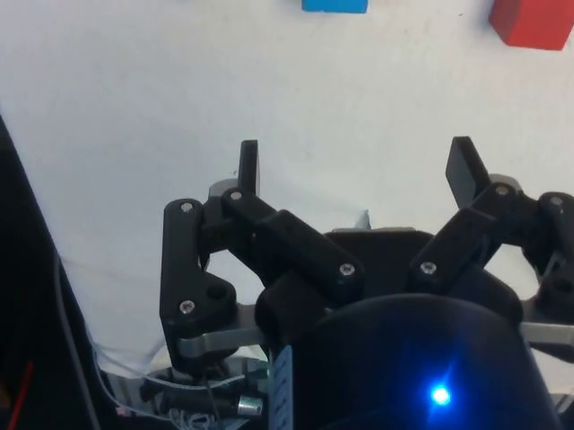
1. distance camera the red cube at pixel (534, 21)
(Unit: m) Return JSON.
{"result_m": 0.43}
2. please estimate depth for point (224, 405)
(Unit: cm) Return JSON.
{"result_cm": 87}
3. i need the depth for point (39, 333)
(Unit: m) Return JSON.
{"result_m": 1.10}
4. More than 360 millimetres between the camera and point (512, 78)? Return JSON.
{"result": true}
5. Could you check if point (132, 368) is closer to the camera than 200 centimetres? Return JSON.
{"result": true}
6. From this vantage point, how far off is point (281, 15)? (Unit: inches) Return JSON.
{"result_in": 19}
